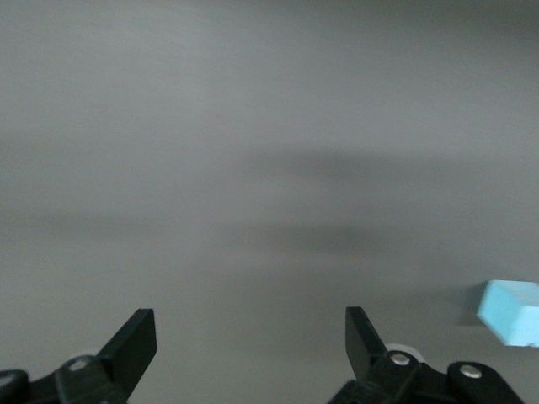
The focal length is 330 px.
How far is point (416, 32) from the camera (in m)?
0.341
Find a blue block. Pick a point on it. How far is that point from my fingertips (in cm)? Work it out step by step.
Where the fingertips would meet: at (251, 328), depth ≈ 16.4 cm
Blue block: at (510, 313), depth ≈ 40.4 cm
Forward = object depth − fingertip depth = 40.4 − 16.4 = 24.0 cm
Right of the fingertips ≈ 30.8 cm
Down from the fingertips ≈ 7.3 cm
Total distance = √(forward² + right² + down²) = √(24.0² + 30.8² + 7.3²) = 39.7 cm
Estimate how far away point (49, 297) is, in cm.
42.8
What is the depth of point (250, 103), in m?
0.359
